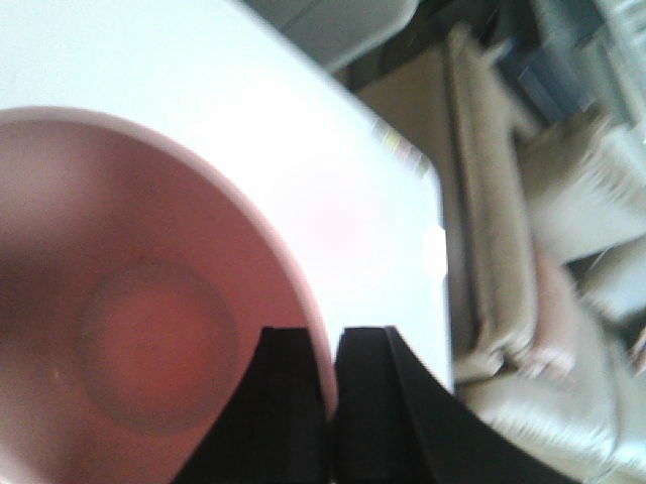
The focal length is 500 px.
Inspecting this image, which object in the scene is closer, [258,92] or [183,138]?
[183,138]

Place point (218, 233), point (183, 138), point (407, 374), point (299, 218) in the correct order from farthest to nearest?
point (299, 218) > point (183, 138) > point (218, 233) > point (407, 374)

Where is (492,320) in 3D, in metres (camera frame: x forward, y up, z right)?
(1.062, -0.191, 0.366)

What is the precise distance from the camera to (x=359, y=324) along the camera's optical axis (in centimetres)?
61.2

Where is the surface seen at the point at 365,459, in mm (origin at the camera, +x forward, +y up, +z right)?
(80, -37, 7)

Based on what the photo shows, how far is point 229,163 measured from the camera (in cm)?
52.8

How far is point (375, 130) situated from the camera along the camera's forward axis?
818 mm

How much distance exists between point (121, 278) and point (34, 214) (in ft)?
0.117

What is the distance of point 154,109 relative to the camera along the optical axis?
475mm

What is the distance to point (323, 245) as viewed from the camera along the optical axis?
608 millimetres

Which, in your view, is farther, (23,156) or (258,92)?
(258,92)

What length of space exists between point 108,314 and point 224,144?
1.244 ft

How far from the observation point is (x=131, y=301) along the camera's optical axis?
17.3 cm

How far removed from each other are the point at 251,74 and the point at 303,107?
9.1 centimetres

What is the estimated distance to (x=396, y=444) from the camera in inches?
3.25

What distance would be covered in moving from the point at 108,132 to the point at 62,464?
0.335 ft

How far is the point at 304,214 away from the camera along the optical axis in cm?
59.9

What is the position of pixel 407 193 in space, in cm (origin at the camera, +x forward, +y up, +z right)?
(82.7, 6.2, 14.6)

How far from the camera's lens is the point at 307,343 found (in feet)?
0.348

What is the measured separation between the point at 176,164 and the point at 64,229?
0.143 feet

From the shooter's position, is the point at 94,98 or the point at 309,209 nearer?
the point at 94,98

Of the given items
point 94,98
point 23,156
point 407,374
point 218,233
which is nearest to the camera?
point 407,374

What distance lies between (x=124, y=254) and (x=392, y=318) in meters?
0.536
